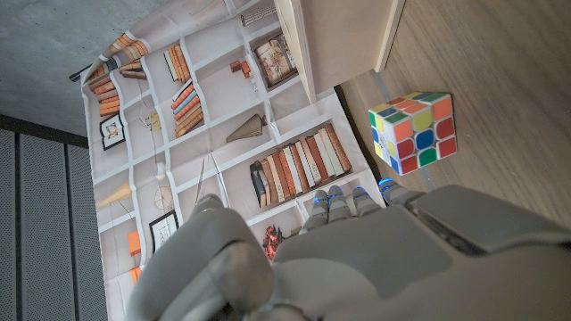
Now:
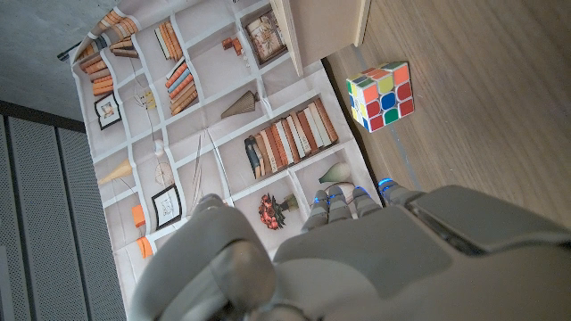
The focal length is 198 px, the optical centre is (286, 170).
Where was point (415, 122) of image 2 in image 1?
[457, 165]
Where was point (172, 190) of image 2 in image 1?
[171, 216]
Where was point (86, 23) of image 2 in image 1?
[100, 46]
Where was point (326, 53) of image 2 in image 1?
[343, 80]
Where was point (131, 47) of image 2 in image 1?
[140, 69]
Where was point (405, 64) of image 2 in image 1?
[448, 96]
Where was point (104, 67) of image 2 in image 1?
[113, 88]
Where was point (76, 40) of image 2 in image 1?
[89, 62]
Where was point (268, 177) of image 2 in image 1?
[273, 207]
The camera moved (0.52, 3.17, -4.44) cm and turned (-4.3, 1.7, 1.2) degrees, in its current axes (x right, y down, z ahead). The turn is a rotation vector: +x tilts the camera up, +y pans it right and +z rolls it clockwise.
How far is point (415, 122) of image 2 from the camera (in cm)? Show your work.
Match in image 1: (457, 165)
Lens distortion: small
Without the rotation = (457, 165) rotated by (4.3, -1.7, -1.2) degrees = (448, 147)
Parallax in x = 448 - 415 = 33 px
Pixels from centre = 448 - 286 = 162 px
Depth = (focal length · move right - pixels from centre · move ahead) / parallax = (198 · 0.52 - 162 · (-4.44)) / 33 = (102.96 - (-719.28)) / 33 = 822.24 / 33 = 24.9 cm
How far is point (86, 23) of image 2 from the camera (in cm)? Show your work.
Match in image 1: (100, 46)
Lens distortion: small, but non-square pixels can throw off triangulation
Depth ≈ 86.1 cm
